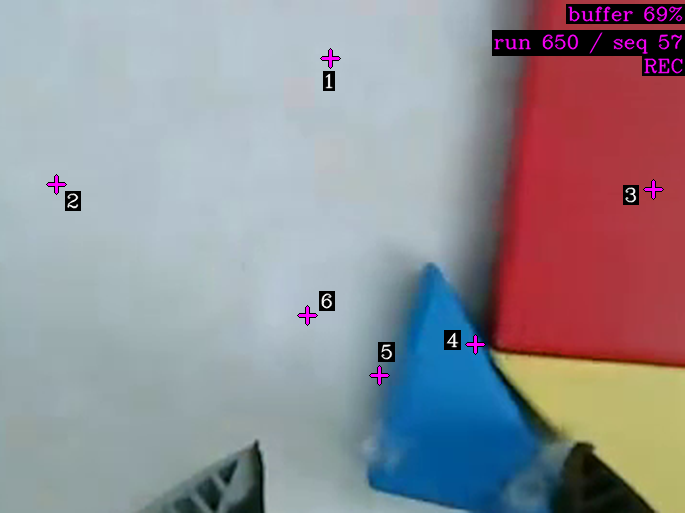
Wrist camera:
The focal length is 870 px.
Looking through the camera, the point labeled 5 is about 133 mm away.
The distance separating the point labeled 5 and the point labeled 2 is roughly 56 mm.
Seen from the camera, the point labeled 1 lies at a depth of 126 mm.
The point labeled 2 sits 130 mm from the camera.
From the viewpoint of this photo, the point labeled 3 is 120 mm away.
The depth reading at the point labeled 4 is 123 mm.
